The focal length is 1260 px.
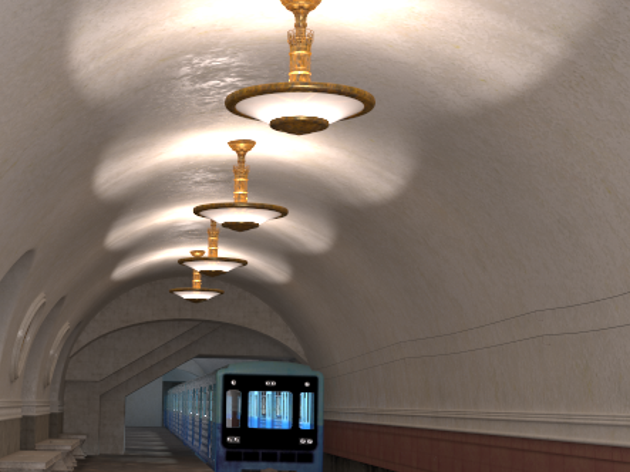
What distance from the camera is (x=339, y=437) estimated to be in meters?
24.4

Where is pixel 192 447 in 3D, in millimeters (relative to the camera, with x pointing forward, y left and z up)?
(34598, 3370, -5849)

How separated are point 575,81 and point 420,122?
8.63 ft

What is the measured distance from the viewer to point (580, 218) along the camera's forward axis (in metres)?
10.2

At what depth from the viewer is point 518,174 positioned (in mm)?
10728

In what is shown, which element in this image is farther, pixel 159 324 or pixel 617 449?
pixel 159 324

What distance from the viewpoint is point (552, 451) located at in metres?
12.1

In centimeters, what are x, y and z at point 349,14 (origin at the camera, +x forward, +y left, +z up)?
(909, -23, 156)

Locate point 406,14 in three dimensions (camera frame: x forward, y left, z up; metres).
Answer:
(8.90, -0.61, 1.51)

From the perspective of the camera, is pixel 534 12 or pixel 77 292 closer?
pixel 534 12

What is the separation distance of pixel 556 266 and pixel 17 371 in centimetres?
795

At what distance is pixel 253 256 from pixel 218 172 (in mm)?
7371

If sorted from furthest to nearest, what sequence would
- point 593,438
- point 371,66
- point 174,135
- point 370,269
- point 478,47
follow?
1. point 370,269
2. point 174,135
3. point 593,438
4. point 371,66
5. point 478,47

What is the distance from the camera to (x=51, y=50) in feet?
25.8

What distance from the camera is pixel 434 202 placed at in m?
13.0

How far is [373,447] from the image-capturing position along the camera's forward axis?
20.9 meters

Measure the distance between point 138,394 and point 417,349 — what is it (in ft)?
160

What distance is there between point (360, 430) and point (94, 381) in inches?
343

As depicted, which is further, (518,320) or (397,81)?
(518,320)

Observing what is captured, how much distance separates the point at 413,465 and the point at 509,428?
4.71m

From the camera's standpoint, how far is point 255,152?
45.9 feet

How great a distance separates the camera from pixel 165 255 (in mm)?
22977

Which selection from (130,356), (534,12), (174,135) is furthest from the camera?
(130,356)
